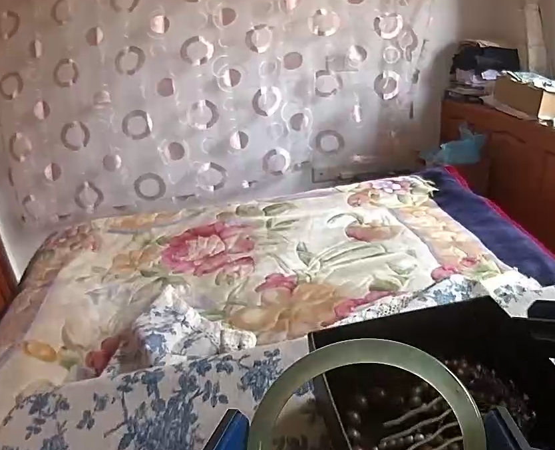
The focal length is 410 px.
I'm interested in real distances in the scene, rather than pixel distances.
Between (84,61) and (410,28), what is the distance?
1617mm

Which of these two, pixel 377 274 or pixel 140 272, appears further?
pixel 140 272

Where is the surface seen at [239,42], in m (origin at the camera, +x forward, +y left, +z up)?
(1.847, 0.220, 0.889)

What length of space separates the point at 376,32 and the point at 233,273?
1.551 metres

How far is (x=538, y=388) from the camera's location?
0.614 ft

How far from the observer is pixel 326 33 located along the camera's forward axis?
1.886 m

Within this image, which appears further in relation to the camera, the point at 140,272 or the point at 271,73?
the point at 271,73

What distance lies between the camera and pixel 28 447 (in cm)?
23.9

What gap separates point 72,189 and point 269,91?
3.582ft

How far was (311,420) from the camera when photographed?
0.240 metres

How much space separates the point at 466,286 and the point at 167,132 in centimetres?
164.5

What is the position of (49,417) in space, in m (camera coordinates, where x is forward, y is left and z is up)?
(0.266, 0.193, -0.138)

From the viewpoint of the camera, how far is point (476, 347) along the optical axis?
247 mm

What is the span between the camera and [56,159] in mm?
1855

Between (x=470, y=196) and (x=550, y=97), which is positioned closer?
(x=470, y=196)

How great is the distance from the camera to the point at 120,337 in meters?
0.781

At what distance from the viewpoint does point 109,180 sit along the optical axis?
196.3 cm

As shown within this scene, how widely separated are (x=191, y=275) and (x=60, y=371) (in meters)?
0.418

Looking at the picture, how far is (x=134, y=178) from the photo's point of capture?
1.990 meters

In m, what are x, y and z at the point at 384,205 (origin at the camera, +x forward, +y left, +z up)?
(1.276, -0.336, 0.068)

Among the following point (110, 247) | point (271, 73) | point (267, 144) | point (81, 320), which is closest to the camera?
point (81, 320)

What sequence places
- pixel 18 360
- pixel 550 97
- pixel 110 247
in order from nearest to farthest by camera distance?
1. pixel 18 360
2. pixel 110 247
3. pixel 550 97

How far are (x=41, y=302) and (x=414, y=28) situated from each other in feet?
6.685
